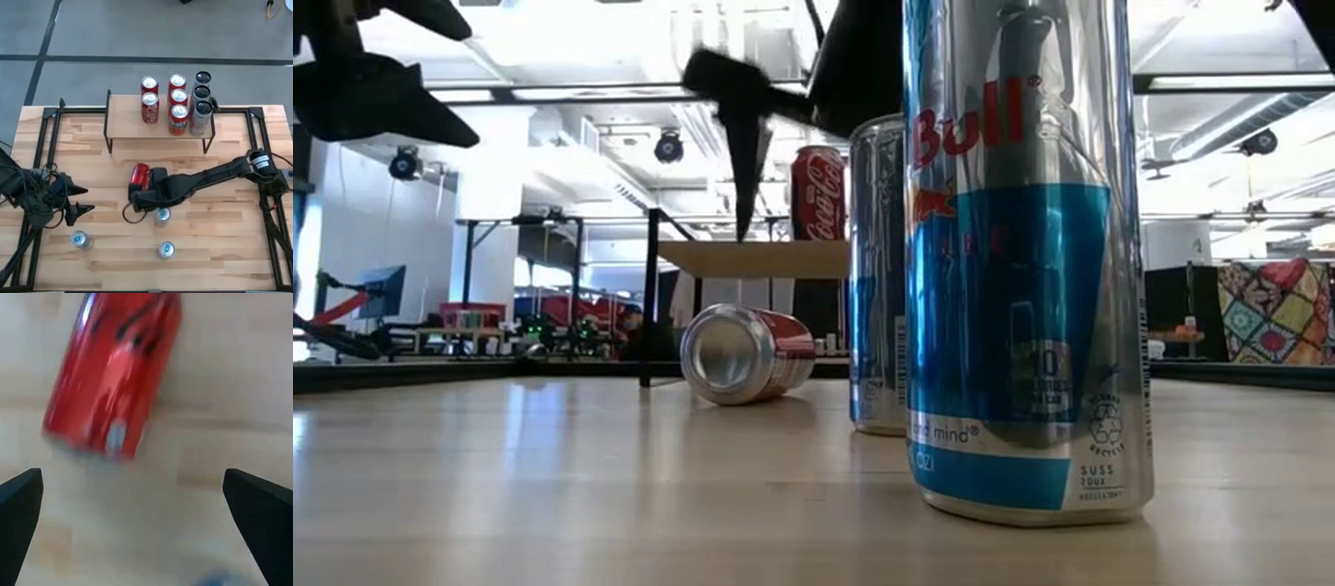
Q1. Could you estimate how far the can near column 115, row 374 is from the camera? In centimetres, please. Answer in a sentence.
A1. Relative to the camera, the can near column 115, row 374 sits at a depth of 15.0 centimetres.

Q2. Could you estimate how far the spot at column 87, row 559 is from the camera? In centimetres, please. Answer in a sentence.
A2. Relative to the camera, the spot at column 87, row 559 sits at a depth of 21.4 centimetres.

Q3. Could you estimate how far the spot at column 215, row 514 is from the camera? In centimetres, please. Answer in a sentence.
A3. Relative to the camera, the spot at column 215, row 514 sits at a depth of 19.5 centimetres.

